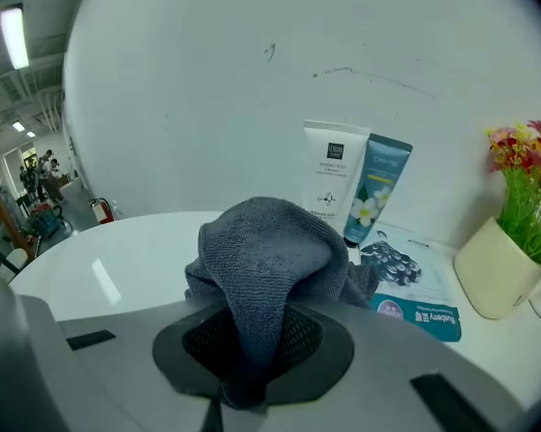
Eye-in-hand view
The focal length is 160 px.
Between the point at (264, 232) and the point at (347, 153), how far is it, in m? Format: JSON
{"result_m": 0.091}
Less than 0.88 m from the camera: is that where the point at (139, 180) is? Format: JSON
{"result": true}
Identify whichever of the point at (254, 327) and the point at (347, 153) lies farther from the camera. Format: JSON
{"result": "point at (347, 153)"}
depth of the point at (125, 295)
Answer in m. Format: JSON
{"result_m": 0.103}
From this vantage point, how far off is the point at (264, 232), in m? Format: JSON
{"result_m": 0.094}
